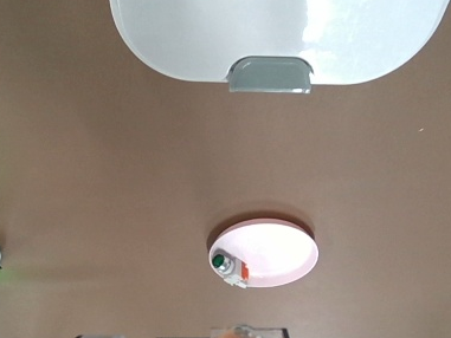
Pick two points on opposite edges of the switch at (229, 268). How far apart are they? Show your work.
Actual span ≈ 7.8 cm
Endpoints: (210, 261), (249, 277)
Apparent span = sqrt((249 - 210)^2 + (277 - 261)^2) = 42 px
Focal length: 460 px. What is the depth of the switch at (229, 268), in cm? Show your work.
Depth = focal length * actual span / apparent span = 460 * 7.8 / 42 = 85.4 cm
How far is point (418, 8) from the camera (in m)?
0.314
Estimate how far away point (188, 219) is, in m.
0.735
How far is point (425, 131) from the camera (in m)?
0.589
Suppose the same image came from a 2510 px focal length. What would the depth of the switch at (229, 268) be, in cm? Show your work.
Depth = focal length * actual span / apparent span = 2510 * 7.8 / 42 = 466.1 cm
